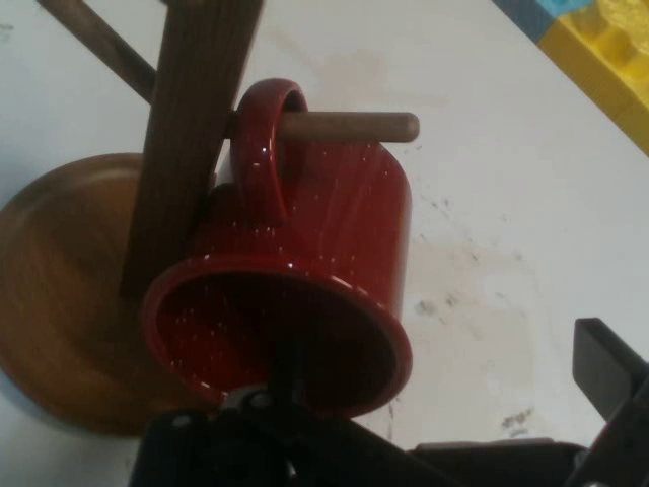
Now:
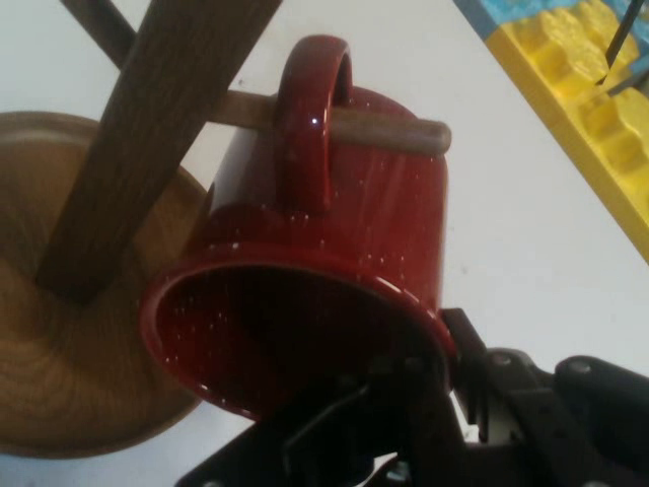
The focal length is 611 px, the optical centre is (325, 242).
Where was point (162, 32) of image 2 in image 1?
[172, 71]
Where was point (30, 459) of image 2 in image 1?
[125, 440]
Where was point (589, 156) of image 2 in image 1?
out of view
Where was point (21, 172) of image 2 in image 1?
[103, 206]
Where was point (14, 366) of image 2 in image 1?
[107, 364]
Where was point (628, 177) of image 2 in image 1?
out of view
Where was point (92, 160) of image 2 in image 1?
[143, 182]
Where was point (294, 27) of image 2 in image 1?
[334, 53]
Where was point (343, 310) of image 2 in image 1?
hidden
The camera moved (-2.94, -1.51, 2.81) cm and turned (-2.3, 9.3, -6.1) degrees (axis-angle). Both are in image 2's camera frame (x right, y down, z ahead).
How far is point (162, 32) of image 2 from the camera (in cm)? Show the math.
In image 1: (172, 71)
Lens distortion: small
With the camera's turn undone = (172, 71) rotated by (2.3, -9.3, 6.1) degrees = (81, 12)
Disparity in x = 81 - 162 = -81 px
Pixels from centre = 81 - 325 = -244 px
Depth = (focal length * move right - pixels from centre * move ahead) / disparity = (611 * (-2.94) - (-244) * 2.81) / (-81) = (-1796.34 - (-685.64)) / (-81) = -1110.7 / (-81) = 13.7 cm
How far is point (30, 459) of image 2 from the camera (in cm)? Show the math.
In image 1: (125, 440)
Lens distortion: small
With the camera's turn undone = (125, 440) rotated by (2.3, -9.3, 6.1) degrees = (-9, 397)
Disparity in y = 397 - 459 = -62 px
Pixels from centre = 397 - 242 = 155 px
Depth = (focal length * move down - pixels from centre * move ahead) / disparity = (611 * (-1.51) - 155 * 2.81) / (-62) = (-922.61 - 435.55) / (-62) = -1358.16 / (-62) = 21.9 cm
